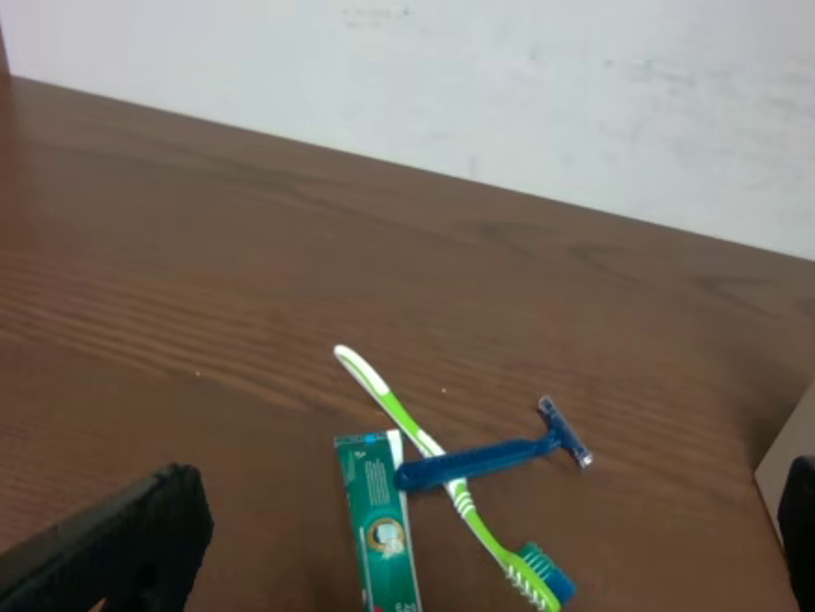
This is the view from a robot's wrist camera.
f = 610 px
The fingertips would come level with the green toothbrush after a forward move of 0.108m.
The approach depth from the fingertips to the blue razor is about 0.145m.
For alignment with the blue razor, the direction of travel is left.
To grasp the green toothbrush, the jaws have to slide right.
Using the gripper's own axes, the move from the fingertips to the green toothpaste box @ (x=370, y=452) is 0.053m to the left, 0.133m down and 0.155m forward.
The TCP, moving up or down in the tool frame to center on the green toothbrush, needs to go 0.154m down.
